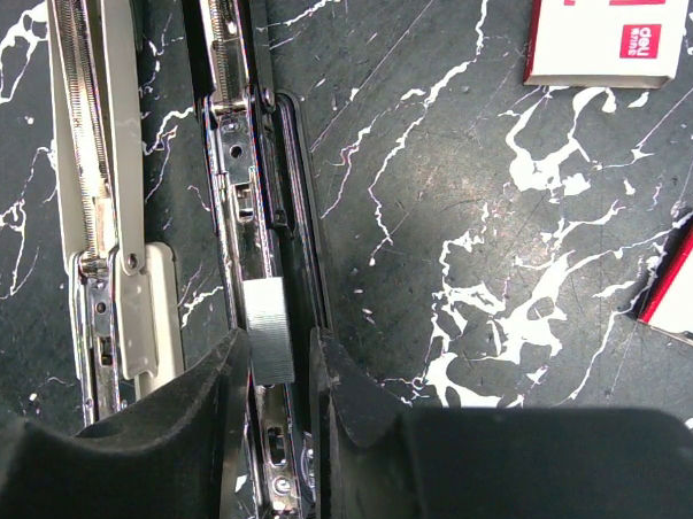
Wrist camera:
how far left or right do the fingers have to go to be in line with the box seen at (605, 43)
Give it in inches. 3.8 in right
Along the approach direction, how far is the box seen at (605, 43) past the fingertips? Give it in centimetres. Approx. 6.2 cm
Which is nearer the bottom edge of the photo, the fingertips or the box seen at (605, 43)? The fingertips
